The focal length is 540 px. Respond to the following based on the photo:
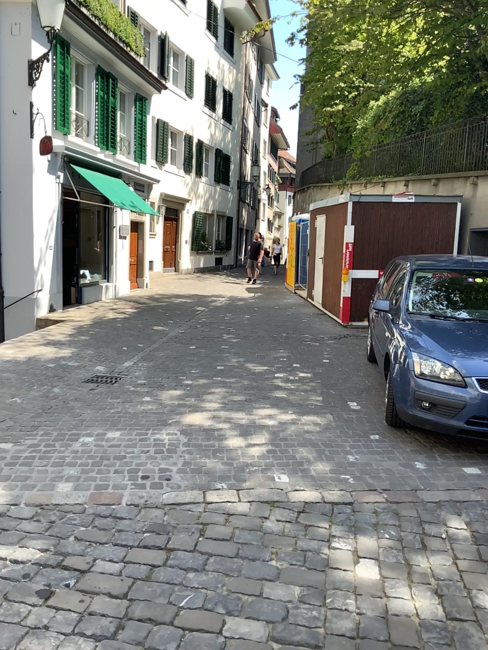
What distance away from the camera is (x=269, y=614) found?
7.56 feet

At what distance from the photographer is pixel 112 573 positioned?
99.9 inches

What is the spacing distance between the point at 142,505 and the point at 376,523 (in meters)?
1.37

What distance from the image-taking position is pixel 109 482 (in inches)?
137

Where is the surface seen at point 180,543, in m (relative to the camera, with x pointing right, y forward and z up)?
(-0.34, 2.82, -1.15)

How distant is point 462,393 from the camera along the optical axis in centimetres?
391

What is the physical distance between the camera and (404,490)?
356 cm

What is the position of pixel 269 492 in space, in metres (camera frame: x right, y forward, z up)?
(0.16, 3.45, -1.08)

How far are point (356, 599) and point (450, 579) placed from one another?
519 millimetres

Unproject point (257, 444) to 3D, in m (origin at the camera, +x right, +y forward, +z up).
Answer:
(0.09, 4.20, -0.94)

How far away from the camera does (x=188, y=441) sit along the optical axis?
13.8ft

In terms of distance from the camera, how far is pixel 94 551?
8.93 feet

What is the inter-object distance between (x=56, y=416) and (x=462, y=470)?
3.25 metres

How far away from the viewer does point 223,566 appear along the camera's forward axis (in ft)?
8.64

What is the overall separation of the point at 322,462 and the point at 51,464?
1.91m

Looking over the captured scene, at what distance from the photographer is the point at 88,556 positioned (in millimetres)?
2678
